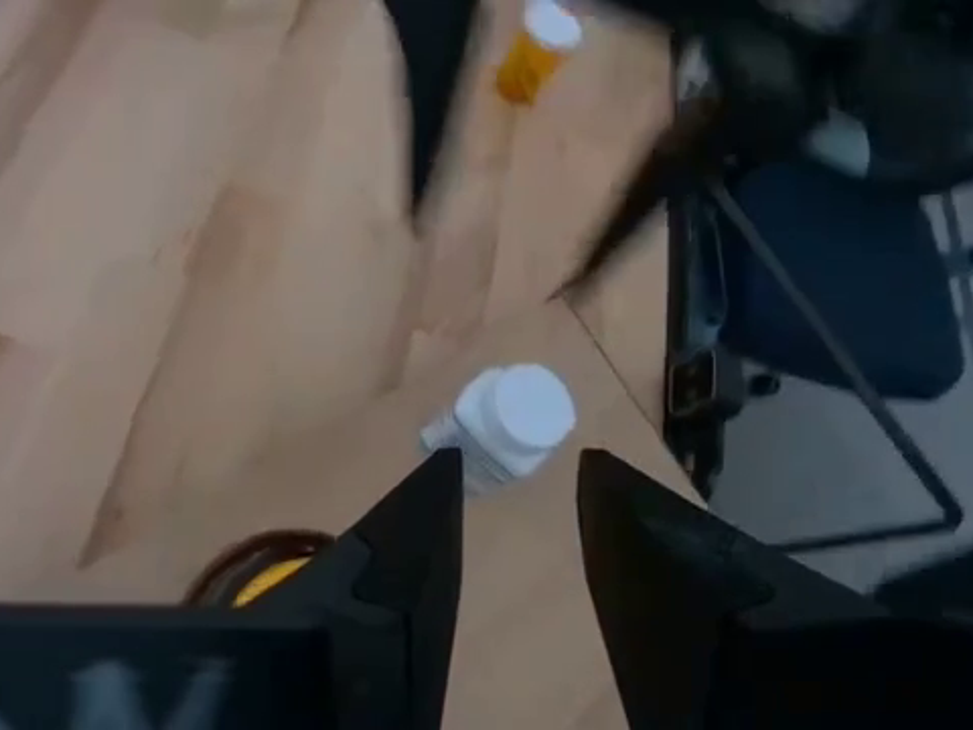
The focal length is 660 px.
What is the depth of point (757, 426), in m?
1.353
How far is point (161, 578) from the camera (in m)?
0.286
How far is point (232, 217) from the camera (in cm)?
40.9
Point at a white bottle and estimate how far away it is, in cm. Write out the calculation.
Location: (507, 424)
Edge pixels: (466, 387), (542, 463)
Size in pixels = sqrt((542 - 466)^2 + (463 - 387)^2) = 107 px
Physical size ≈ 4.8 cm
Distance from the camera = focal length * physical size / size in pixels = 660 * 4.8 / 107 = 29.6 cm
